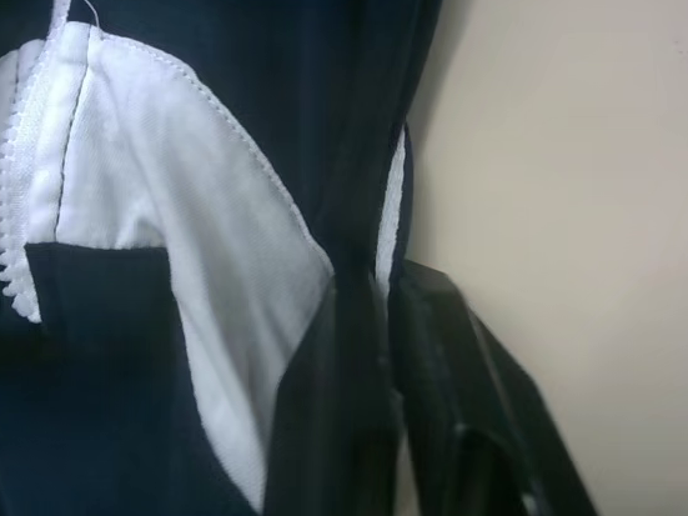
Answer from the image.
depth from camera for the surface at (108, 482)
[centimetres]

9.1 centimetres

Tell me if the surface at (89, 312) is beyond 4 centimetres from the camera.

Yes

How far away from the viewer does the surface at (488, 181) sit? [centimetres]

9.1 centimetres

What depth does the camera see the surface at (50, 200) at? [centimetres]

9.8 centimetres

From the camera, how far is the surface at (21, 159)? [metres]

0.099 metres

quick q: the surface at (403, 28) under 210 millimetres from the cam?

Yes

